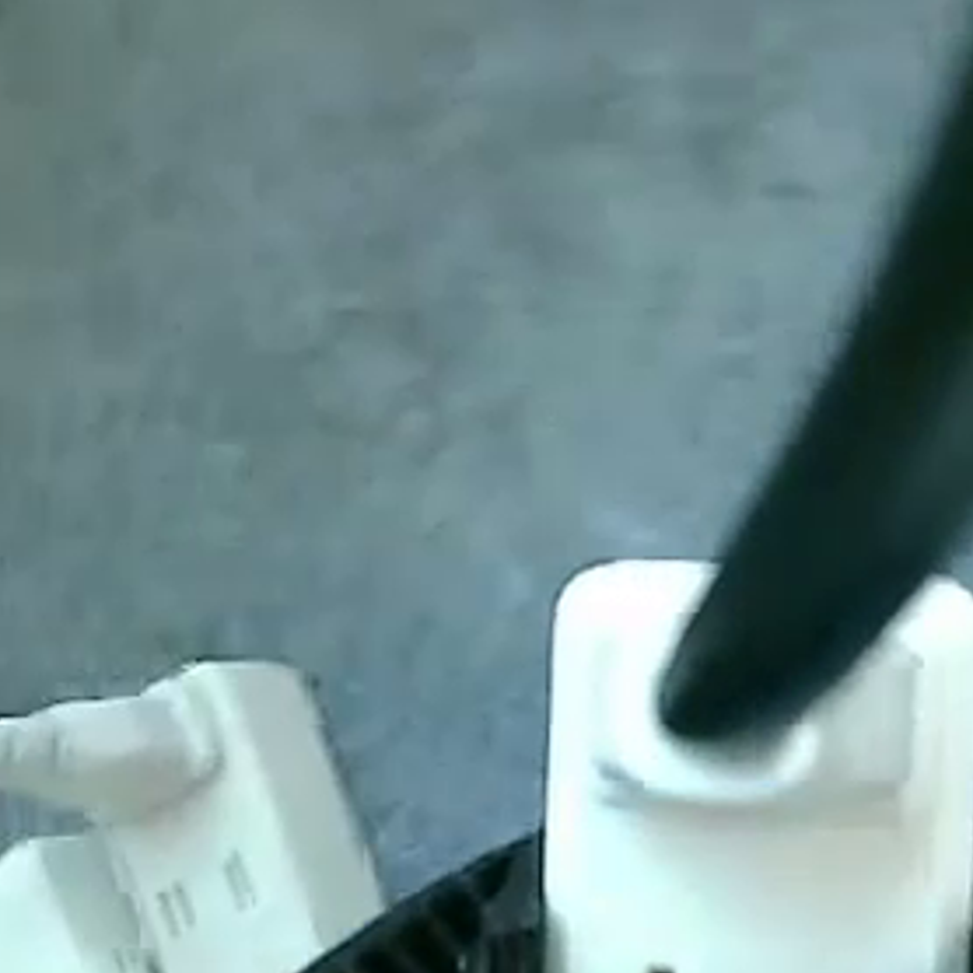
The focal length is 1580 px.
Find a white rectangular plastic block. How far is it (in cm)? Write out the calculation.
Location: (757, 915)
Opposite edges: (552, 934), (964, 956)
Size in pixels = sqrt((964 - 552)^2 + (956 - 934)^2) = 413 px
Real size ≈ 3.1 cm
Distance = focal length * real size / size in pixels = 1580 * 3.1 / 413 = 11.9 cm
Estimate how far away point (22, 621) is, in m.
0.269
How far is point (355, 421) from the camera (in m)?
0.241
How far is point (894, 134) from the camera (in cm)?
20.5
